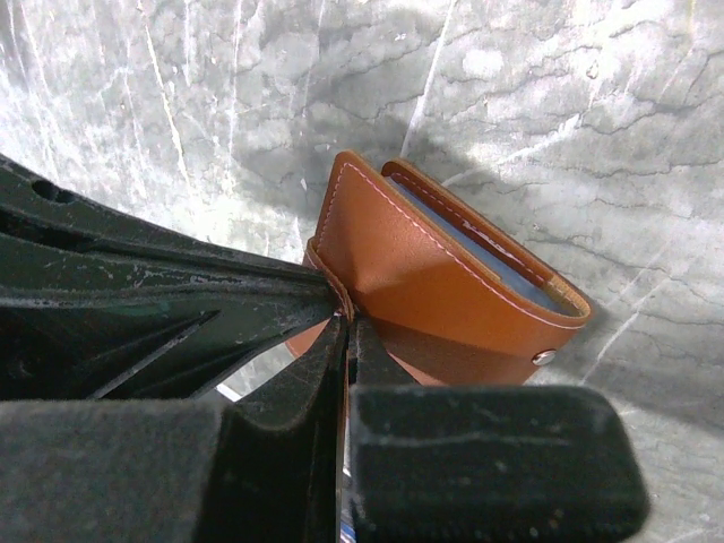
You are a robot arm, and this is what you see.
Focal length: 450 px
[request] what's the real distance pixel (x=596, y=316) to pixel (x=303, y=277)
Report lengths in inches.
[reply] 3 inches
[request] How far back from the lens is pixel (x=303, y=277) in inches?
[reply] 6 inches
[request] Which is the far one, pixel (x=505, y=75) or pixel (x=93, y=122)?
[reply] pixel (x=93, y=122)
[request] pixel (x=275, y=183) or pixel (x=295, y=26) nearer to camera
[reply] pixel (x=295, y=26)
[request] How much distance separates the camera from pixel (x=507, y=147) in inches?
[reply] 4 inches
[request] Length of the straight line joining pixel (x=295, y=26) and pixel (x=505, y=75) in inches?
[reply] 3 inches
